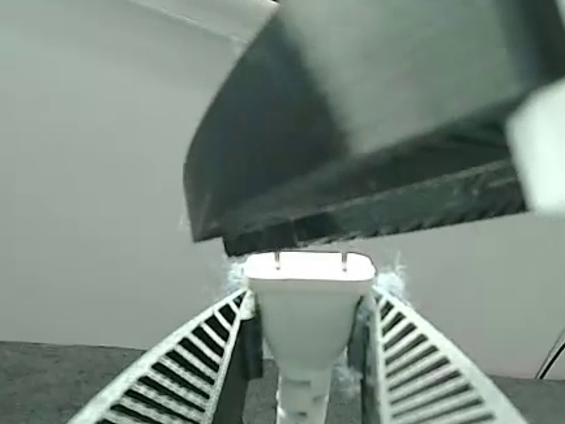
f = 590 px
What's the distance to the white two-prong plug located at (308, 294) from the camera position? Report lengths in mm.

Maybe 123 mm.

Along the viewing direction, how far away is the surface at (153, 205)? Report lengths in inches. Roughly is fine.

Looks like 16 in.

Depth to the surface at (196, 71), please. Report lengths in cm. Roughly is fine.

Close to 39 cm.

